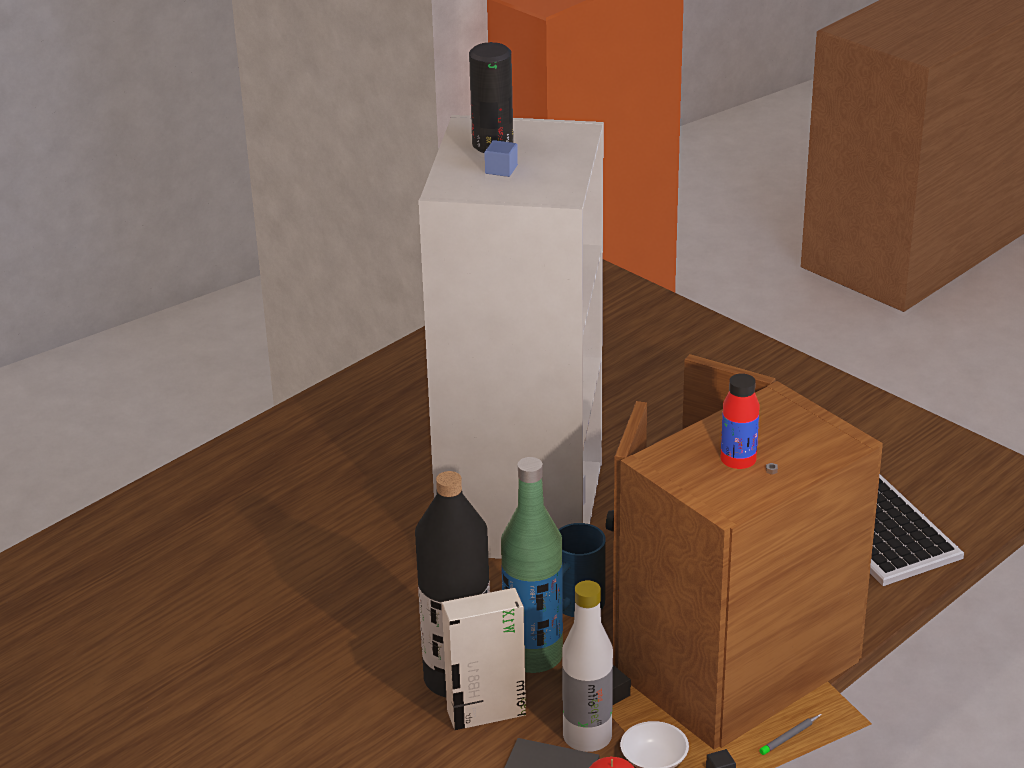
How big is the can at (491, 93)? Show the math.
Physical size ≈ 12.3 cm
Opposite edges: (490, 42), (492, 140)
Size in the image = √((492 − 490)² + (140 − 42)²) = 98 px
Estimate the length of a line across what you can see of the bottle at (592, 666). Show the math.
Physical size ≈ 5.9 cm
Opposite edges: (562, 666), (612, 666)
Size in the image = 612 − 562 = 50 px
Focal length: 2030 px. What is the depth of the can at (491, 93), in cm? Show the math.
Distance = focal length × physical size ÷ size in the image = 2030 × 12.3 ÷ 98 = 254.8 cm
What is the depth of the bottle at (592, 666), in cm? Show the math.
Distance = focal length × physical size ÷ size in the image = 2030 × 5.9 ÷ 50 = 239.5 cm
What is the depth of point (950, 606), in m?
4.062
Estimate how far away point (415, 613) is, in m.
2.689
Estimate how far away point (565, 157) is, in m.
2.574
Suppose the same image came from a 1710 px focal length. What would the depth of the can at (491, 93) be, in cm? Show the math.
Distance = focal length × physical size ÷ size in the image = 1710 × 12.3 ÷ 98 = 214.6 cm
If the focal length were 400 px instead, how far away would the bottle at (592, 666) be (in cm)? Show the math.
Distance = focal length × physical size ÷ size in the image = 400 × 5.9 ÷ 50 = 47.2 cm
